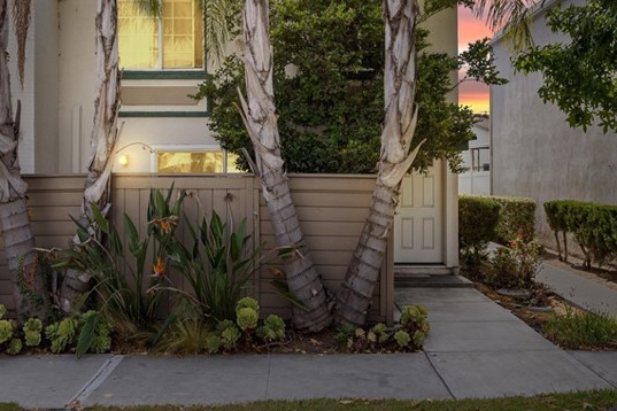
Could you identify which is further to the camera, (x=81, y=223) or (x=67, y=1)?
(x=67, y=1)

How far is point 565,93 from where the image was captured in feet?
22.6

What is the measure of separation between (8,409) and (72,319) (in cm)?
181

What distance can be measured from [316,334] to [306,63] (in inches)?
159

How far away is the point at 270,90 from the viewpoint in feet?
23.9

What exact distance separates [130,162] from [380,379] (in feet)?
23.5

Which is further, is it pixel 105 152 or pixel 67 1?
pixel 67 1

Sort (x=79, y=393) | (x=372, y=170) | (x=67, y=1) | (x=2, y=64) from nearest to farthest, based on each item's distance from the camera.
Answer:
(x=79, y=393), (x=2, y=64), (x=372, y=170), (x=67, y=1)

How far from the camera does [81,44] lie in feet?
38.3

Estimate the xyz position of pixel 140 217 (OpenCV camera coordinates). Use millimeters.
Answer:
(-2010, 140, 7921)

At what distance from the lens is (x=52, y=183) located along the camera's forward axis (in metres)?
7.93

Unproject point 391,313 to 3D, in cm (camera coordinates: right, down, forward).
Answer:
(97, 127, 787)

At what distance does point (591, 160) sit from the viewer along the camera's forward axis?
1427cm

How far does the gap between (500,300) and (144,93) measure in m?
6.91

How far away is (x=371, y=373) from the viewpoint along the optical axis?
6.38 metres

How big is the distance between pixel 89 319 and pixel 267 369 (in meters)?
1.94

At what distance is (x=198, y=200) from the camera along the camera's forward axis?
7.84 m

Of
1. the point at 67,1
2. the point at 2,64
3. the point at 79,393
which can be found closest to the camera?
the point at 79,393

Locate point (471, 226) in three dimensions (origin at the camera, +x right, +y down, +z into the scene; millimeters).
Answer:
(3086, 395, 12567)

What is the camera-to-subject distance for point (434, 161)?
11.7 meters

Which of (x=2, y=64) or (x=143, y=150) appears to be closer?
(x=2, y=64)

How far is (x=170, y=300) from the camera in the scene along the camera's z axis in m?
7.88

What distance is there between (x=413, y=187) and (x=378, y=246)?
14.9 feet
